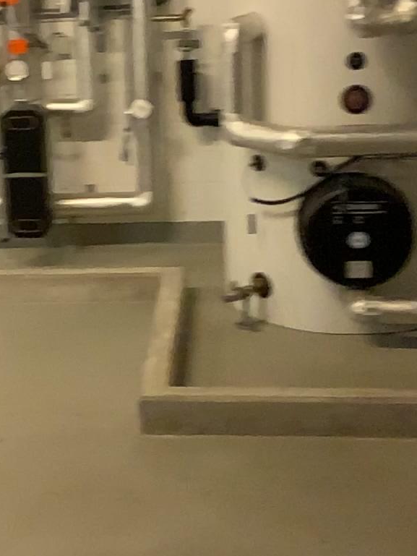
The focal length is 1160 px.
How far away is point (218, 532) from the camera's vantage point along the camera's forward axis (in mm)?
3148

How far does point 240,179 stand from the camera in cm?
454

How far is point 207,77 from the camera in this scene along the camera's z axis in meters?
4.35

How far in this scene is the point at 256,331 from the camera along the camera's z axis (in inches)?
175

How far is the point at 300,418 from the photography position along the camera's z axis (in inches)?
144

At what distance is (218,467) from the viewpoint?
349cm

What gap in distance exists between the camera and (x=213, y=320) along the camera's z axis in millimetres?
4521

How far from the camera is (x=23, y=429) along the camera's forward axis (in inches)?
148

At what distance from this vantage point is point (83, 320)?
4684 mm
